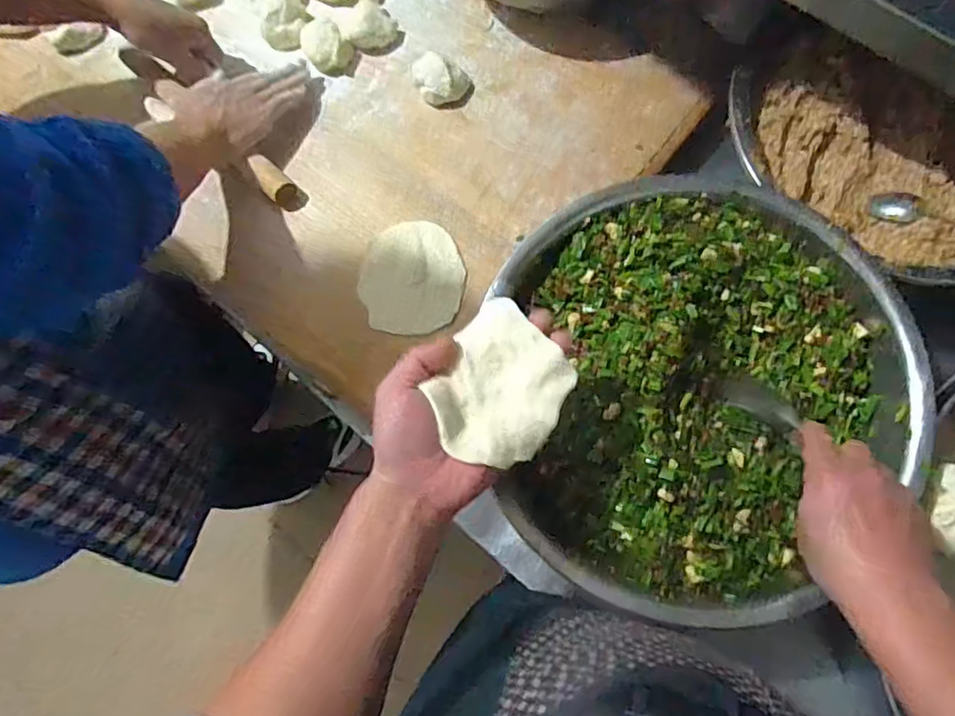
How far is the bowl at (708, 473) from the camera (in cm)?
55.6
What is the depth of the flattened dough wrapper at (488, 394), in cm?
42.7
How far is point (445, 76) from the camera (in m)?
0.69
